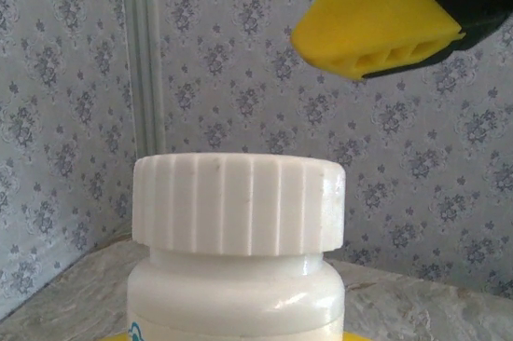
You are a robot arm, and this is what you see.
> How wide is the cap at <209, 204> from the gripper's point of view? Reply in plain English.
The estimated width of the cap at <209, 204> is 15 mm.
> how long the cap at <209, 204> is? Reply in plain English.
At its longest, the cap at <209, 204> measures roughly 37 mm.
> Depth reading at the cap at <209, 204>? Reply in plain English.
The cap at <209, 204> has a depth from the camera of 55 mm.
